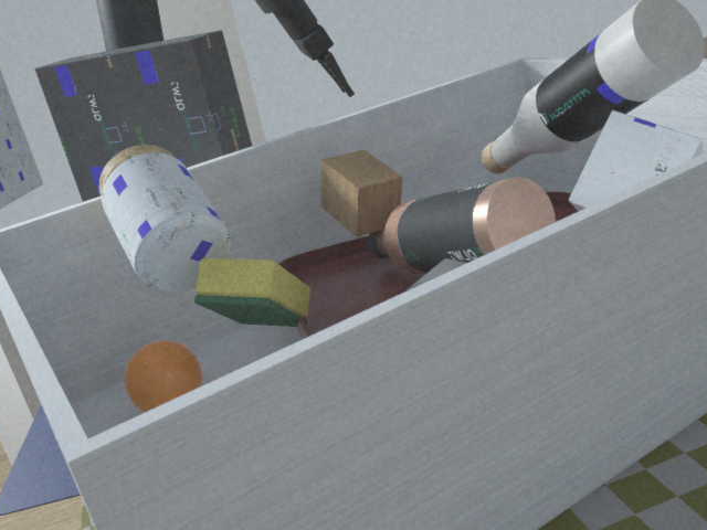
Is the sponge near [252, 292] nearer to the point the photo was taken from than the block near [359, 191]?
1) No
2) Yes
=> 2)
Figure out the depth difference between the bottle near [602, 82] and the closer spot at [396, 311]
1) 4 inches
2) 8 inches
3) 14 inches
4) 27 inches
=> 2)
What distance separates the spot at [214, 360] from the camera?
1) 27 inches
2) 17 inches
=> 1)
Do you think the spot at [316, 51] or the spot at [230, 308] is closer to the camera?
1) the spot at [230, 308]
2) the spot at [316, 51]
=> 1)
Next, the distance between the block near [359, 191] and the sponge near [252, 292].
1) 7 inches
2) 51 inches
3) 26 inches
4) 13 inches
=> 1)
